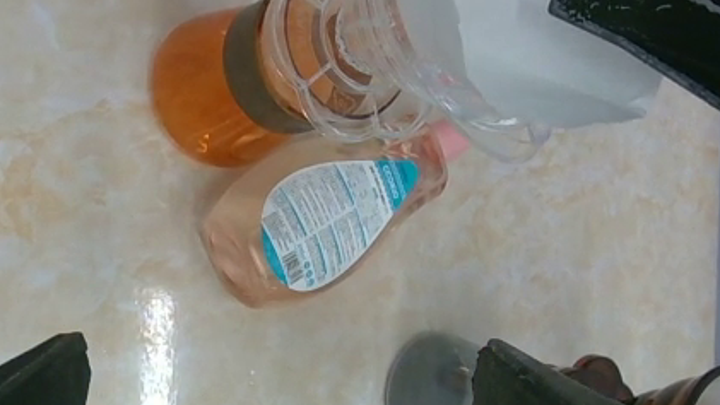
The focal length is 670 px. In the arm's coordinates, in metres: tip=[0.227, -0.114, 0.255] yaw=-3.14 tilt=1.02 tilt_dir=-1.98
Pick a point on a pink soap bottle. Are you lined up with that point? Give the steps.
Pink soap bottle: pixel (310, 209)
Going straight down, the gripper lands at: (32, 318)
Gap right in the image ≈ 0.142 m
Gap up in the image ≈ 0.061 m
Image right, in the arm's axes = (cos(yaw), sin(yaw)) = (cos(-3.14), sin(-3.14)) = (-1.000, -0.002)
Image up, in the arm's axes = (-sin(yaw), cos(yaw)) = (0.002, -1.000)
Move = gap right · image right + gap up · image up = 0.142 · (-1.000, -0.002) + 0.061 · (0.002, -1.000) = (-0.142, -0.061) m
Target = tip + move = (0.227, -0.114) + (-0.142, -0.061) = (0.085, -0.175) m
Distance to move = √((-0.142)² + (-0.061)²) = 0.155 m
Lined up (within 0.02 m)? 0.155 ≥ 0.02, so no
